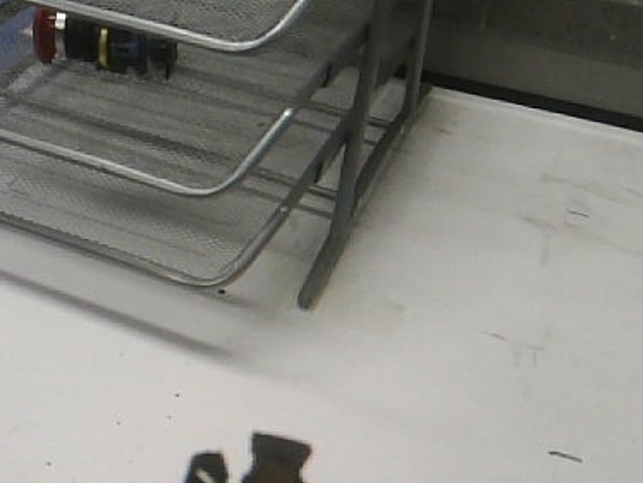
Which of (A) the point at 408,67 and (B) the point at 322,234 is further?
(A) the point at 408,67

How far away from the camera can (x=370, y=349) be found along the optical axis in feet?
1.52

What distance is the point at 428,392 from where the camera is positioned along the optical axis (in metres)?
0.44

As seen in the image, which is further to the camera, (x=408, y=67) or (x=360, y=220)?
(x=408, y=67)

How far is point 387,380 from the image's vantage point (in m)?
0.45

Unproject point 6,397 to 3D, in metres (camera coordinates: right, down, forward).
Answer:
(-0.156, 0.077, 0.403)

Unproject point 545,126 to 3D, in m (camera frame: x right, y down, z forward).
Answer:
(0.169, -0.087, 0.677)

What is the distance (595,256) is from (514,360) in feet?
0.39

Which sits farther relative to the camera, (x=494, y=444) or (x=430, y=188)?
(x=430, y=188)

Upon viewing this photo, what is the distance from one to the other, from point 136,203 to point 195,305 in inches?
3.84

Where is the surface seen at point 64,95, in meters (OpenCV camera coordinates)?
(-0.189, -0.108, 0.613)

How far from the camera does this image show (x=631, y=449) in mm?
430

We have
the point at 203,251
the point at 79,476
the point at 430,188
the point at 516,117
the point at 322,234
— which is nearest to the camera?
the point at 79,476

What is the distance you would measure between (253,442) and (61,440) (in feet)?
0.97

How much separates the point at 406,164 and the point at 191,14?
0.25 meters

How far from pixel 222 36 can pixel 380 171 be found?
22.5 centimetres

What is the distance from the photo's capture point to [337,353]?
1.504 ft

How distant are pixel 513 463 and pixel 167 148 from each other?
30.5cm

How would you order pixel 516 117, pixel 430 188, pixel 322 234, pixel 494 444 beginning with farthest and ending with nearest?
pixel 516 117 > pixel 430 188 > pixel 322 234 > pixel 494 444

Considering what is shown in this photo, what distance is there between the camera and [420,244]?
1.784ft

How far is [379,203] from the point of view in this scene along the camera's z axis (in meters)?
0.57

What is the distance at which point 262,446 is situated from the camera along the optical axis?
0.370 feet

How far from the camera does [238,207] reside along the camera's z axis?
545mm
